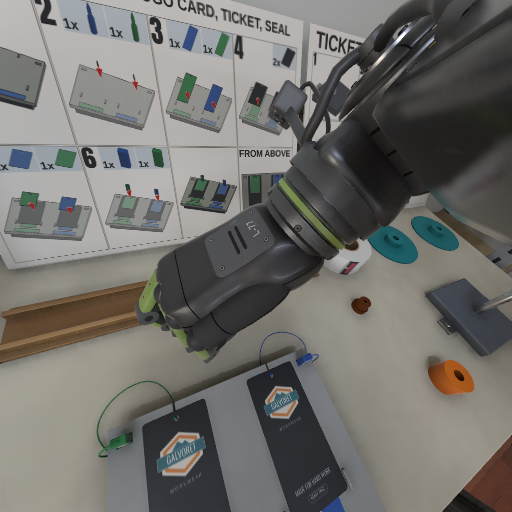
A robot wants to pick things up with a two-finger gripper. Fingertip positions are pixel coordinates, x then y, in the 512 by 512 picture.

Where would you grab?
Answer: [[348, 295], [370, 318]]

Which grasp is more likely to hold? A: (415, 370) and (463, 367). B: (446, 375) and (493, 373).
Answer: A

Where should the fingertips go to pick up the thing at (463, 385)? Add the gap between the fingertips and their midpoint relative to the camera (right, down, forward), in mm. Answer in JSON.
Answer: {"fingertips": [[431, 355], [461, 405]], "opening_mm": 59, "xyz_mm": [255, 165, 289]}

